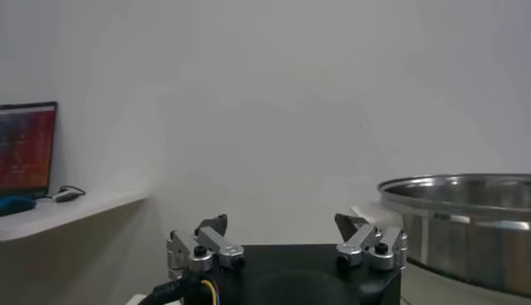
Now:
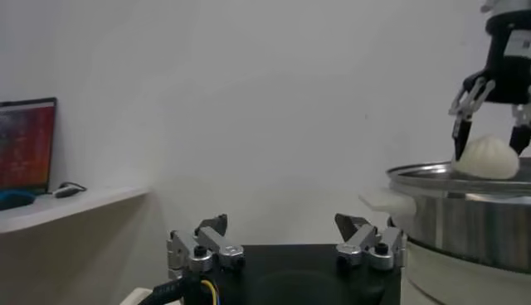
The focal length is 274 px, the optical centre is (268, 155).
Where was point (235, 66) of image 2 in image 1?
[233, 73]
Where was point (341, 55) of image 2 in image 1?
[338, 64]
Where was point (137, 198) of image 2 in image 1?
[137, 202]
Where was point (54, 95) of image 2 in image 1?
[55, 100]
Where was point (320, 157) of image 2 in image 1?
[316, 164]
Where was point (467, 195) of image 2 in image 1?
[451, 216]
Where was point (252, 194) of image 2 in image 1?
[249, 199]
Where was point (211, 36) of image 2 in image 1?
[210, 43]
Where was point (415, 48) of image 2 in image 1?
[410, 58]
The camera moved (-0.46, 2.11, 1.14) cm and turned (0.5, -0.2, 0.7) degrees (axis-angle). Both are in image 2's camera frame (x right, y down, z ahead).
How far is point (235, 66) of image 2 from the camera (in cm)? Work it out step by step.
Match in image 1: (233, 73)
Lens distortion: small
Without the rotation = (233, 73) rotated by (-0.5, 0.2, -0.7) degrees = (233, 76)
Parallax in y = 76 − 66 = 10 px
Pixels from centre = 76 − 155 = -79 px
Depth = (focal length × move down − pixels from centre × move ahead) ÷ parallax = (274 × 2.11 − (-79) × 1.14) ÷ 10 = (578.14 − (-90.06)) ÷ 10 = 668.2 ÷ 10 = 66.8 cm
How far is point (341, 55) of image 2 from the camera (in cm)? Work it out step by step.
Match in image 1: (338, 64)
Lens distortion: small
Without the rotation = (338, 64) rotated by (-0.5, 0.2, -0.7) degrees = (338, 66)
Parallax in y = 66 − 55 = 11 px
Pixels from centre = 66 − 155 = -89 px
Depth = (focal length × move down − pixels from centre × move ahead) ÷ parallax = (274 × 2.11 − (-89) × 1.14) ÷ 11 = (578.14 − (-101.46)) ÷ 11 = 679.6 ÷ 11 = 61.8 cm
